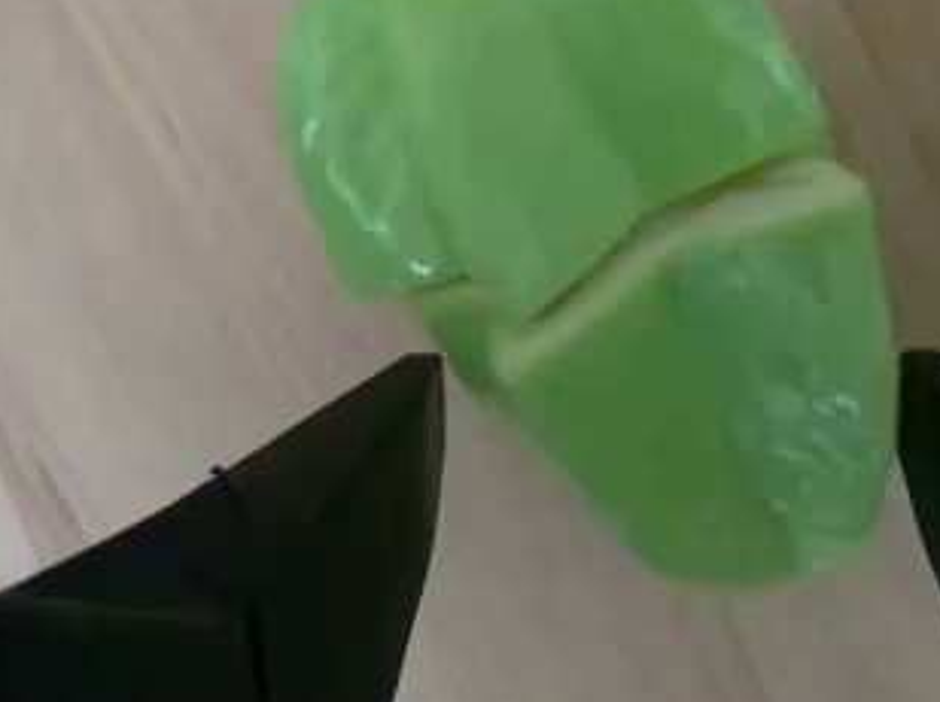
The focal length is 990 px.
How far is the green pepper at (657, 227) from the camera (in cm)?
9.2
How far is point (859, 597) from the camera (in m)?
0.122
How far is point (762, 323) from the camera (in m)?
0.085
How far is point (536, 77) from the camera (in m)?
0.084
